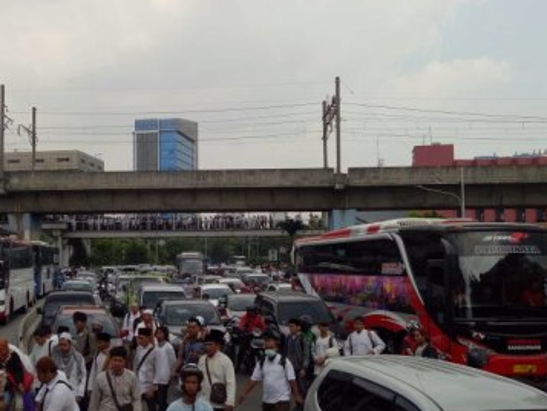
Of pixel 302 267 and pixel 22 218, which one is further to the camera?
pixel 22 218

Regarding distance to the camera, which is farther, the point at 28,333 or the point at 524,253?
the point at 28,333

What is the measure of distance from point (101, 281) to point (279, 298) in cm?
2695

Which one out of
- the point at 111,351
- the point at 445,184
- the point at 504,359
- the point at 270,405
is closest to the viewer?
the point at 111,351

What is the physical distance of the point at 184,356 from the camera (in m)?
10.5

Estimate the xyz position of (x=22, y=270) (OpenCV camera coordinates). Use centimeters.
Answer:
(-1103, 286, 3325)

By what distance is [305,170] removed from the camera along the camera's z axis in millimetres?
44299

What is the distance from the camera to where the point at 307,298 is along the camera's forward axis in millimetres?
17954

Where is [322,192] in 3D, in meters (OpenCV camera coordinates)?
(2.78, -0.74, 45.20)

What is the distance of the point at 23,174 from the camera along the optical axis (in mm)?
45145

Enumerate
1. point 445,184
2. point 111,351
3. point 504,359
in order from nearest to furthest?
point 111,351 < point 504,359 < point 445,184

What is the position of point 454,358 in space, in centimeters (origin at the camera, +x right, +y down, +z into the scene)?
(315, 268, 1398)

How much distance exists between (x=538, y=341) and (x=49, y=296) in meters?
12.4

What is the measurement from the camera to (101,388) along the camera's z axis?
7.65 m

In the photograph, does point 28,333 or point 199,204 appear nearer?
point 28,333

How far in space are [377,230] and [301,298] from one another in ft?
7.98

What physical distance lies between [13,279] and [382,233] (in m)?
17.7

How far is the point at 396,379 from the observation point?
19.7 feet

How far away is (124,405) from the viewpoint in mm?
7591

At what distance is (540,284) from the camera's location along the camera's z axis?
47.3ft

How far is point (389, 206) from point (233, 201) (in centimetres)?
905

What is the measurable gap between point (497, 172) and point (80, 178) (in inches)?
938

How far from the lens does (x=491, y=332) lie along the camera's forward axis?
13.8m
